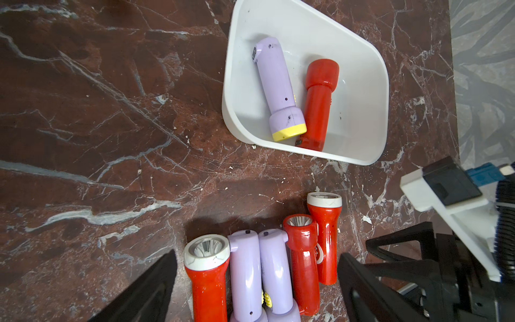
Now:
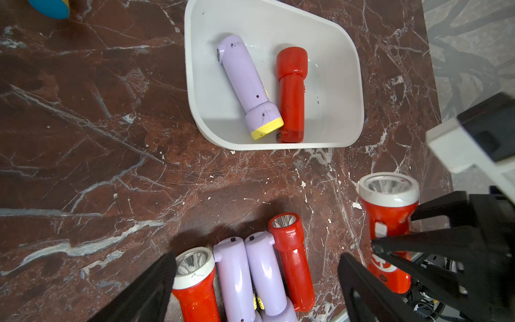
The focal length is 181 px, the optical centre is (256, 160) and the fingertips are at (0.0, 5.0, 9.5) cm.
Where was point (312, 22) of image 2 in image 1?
[348, 38]
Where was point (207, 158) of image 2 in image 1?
[229, 149]
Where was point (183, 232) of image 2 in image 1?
[198, 218]
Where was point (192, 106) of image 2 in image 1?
[226, 97]
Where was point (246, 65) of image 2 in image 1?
[279, 67]
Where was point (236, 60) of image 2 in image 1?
[271, 61]
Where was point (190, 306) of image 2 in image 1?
[201, 290]
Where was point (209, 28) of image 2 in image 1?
[250, 26]
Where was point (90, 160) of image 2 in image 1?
[121, 133]
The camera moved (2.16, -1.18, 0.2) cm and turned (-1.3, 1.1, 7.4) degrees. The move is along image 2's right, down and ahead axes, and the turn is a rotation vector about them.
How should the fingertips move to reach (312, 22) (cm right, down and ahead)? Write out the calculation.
In image 1: (348, 38)
Lens distortion: small, but non-square pixels can throw off triangulation
Depth by eye ≈ 23.5 cm
Right of the camera ≈ 7.3 cm
Down from the camera ≈ -16.8 cm
From the fingertips = (right, down, depth) − fingertips = (7.3, -16.8, 23.5) − (0.0, 5.0, 9.5) = (7.3, -21.8, 14.0) cm
Would closing now pinch that exact spot? no
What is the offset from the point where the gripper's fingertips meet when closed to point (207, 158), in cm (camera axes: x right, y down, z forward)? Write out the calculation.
In image 1: (229, 149)
Lens distortion: small
With the camera's turn undone = (229, 149) rotated by (1.3, -1.1, -7.4) degrees = (224, 149)
Parallax in x = 224 − 207 = 17 px
Pixels from centre = 224 − 256 = -32 px
Depth = (focal length × move right − pixels from centre × move ahead) / parallax = (181 × 2.16 − (-32) × 0.2) / 17 = (390.96 − (-6.4)) / 17 = 397.36 / 17 = 23.4 cm
Right of the camera = (x − centre x) × depth / focal length = (207 − 256) × 23.4 / 181 = -6.3 cm
Down from the camera = (y − centre y) × depth / focal length = (158 − 160) × 23.4 / 181 = -0.3 cm
From the fingertips = (right, down, depth) − fingertips = (-6.3, -0.3, 23.4) − (0.0, 5.0, 9.5) = (-6.3, -5.3, 13.9) cm
Would closing now pinch that exact spot? no
